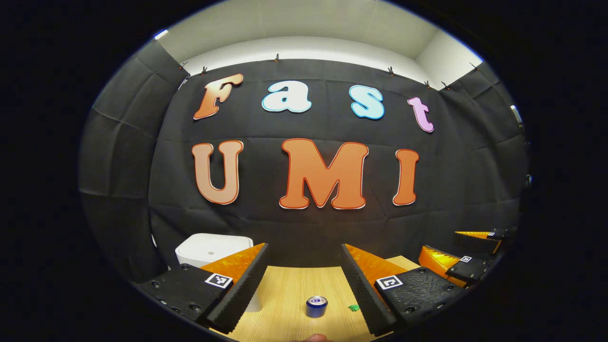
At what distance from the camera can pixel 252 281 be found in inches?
3.47

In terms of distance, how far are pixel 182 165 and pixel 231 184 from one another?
367 millimetres

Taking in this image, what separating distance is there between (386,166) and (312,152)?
14.62 inches

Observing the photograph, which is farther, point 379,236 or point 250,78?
point 250,78

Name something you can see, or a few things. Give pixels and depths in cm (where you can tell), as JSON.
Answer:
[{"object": "blue pop can", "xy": [317, 306]}, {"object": "white garbage bin", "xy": [209, 249], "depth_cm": 33.6}, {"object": "wooden desktop", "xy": [289, 289]}, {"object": "small green crumpled paper", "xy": [354, 308]}]

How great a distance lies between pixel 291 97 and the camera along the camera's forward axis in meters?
0.712

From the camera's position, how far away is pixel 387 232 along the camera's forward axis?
0.657 metres

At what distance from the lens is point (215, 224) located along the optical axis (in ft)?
2.119

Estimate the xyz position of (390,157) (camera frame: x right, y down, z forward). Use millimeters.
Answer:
(434, -87, 662)

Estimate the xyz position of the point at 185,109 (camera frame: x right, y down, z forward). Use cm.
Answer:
(-78.0, -48.5, 69.3)

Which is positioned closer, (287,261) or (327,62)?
(287,261)

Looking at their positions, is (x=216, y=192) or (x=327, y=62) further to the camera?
(x=327, y=62)

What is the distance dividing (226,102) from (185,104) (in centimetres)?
35.4

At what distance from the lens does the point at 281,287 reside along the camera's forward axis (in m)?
0.500

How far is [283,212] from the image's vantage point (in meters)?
0.639

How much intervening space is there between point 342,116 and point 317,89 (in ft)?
0.797

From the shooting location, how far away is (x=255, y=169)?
2.124 ft

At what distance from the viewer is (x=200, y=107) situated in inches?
27.79
